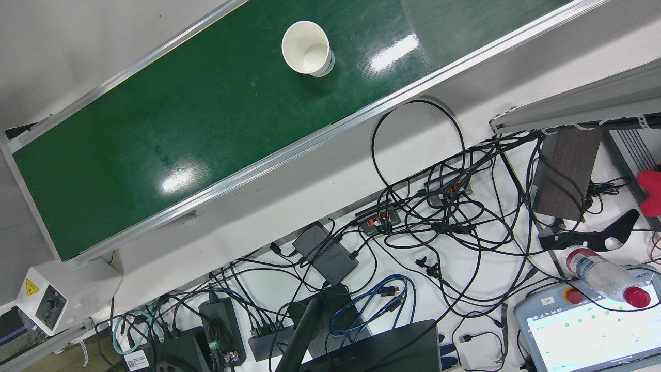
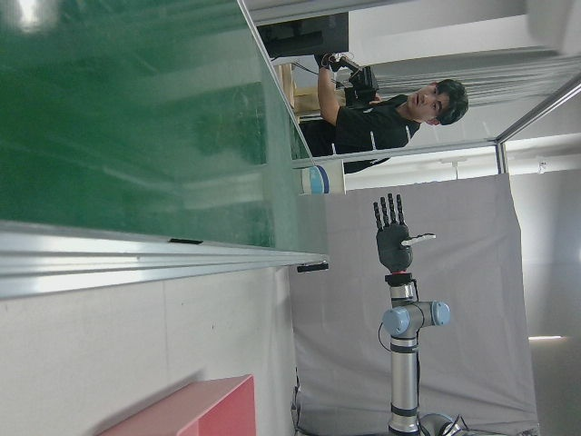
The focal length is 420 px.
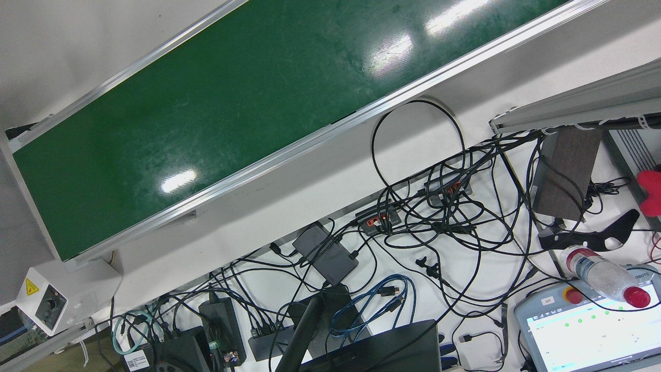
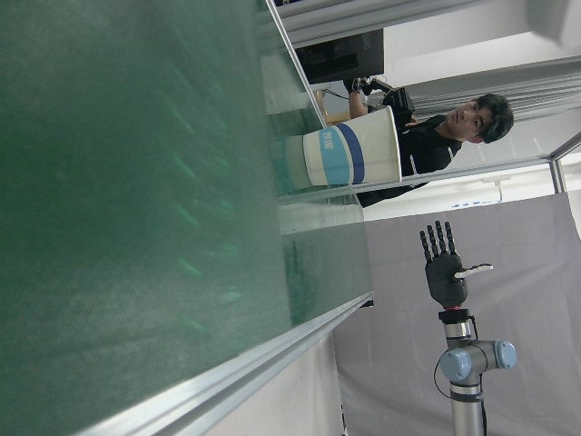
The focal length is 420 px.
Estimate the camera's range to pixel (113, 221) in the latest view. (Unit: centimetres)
10.8
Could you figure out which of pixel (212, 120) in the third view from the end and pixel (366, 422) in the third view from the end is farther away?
pixel (366, 422) in the third view from the end
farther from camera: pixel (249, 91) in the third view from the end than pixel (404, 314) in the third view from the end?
No.
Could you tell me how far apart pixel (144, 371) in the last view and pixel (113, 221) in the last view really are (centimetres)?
4.1
